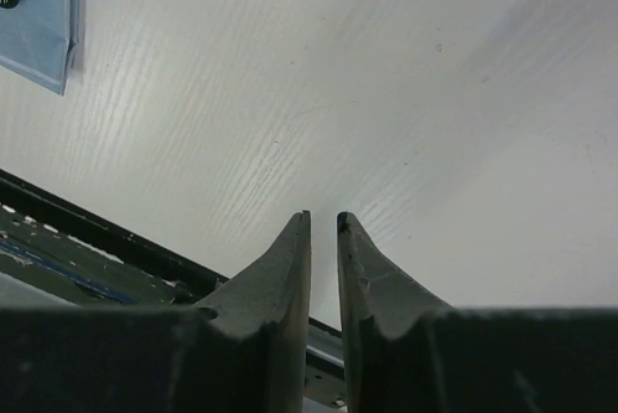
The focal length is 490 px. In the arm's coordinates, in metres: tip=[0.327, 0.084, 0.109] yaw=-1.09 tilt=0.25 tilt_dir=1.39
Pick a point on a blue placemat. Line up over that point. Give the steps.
Blue placemat: pixel (30, 39)
Where the gripper would land: (366, 59)
Offset right in the picture ≈ -0.170 m
Offset up in the picture ≈ -0.004 m
Picture right, in the arm's axes = (cos(yaw), sin(yaw)) = (cos(-1.09), sin(-1.09)) = (0.462, -0.887)
Picture up, in the arm's axes = (-sin(yaw), cos(yaw)) = (0.887, 0.462)
Move = offset right × picture right + offset up × picture up = -0.170 × (0.462, -0.887) + (-0.004) × (0.887, 0.462) = (-0.082, 0.149) m
Target = tip + move = (0.327, 0.084) + (-0.082, 0.149) = (0.245, 0.233) m
Length of the move = √((-0.082)² + 0.149²) = 0.170 m
Lined up already (within 0.02 m)? 0.170 ≥ 0.02, so no
